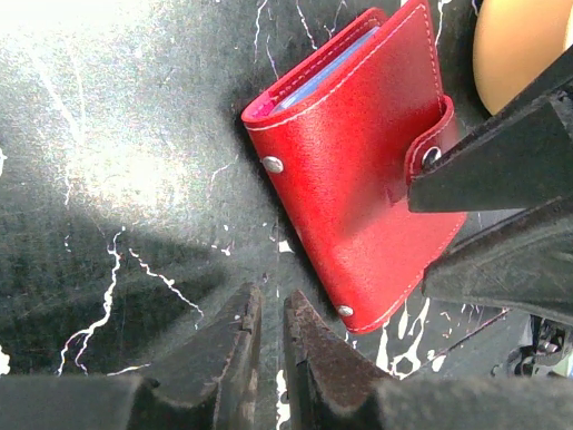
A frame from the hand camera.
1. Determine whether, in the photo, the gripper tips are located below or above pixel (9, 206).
below
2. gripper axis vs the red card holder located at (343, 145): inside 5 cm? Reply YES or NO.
YES
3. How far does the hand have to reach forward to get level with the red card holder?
about 3.9 cm
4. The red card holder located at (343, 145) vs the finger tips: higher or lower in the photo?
higher
